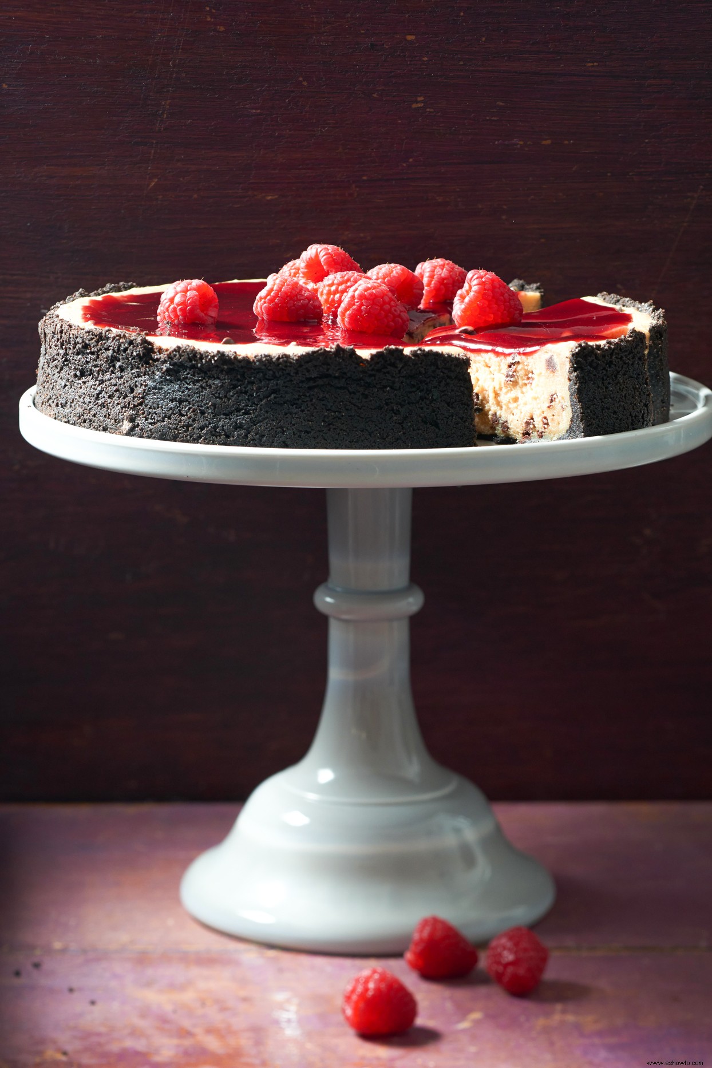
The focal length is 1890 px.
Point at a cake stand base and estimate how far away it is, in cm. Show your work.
Location: (366, 787)
Endpoints: (360, 950), (376, 489)
Span in pixels = √((376 - 360)² + (950 - 489)²) = 461 px
Actual span ≈ 17.3 cm
Distance from the camera = focal length × actual span / span in pixels = 1890 × 17.3 / 461 = 70.9 cm
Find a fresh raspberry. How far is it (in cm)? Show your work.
Location: (378, 1003)
Endpoints: (346, 990), (414, 1018)
Span in pixels = √((414 - 346)² + (1018 - 990)²) = 74 px
Actual span ≈ 2.5 cm
Distance from the camera = focal length × actual span / span in pixels = 1890 × 2.5 / 74 = 63.9 cm
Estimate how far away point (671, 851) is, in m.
0.794
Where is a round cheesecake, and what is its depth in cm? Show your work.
Location: (347, 373)
Endpoints: (39, 368), (667, 377)
Span in pixels = √((667 - 39)² + (377 - 368)²) = 628 px
Actual span ≈ 20.7 cm
Distance from the camera = focal length × actual span / span in pixels = 1890 × 20.7 / 628 = 62.3 cm
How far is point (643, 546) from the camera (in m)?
0.827
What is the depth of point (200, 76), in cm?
76.8
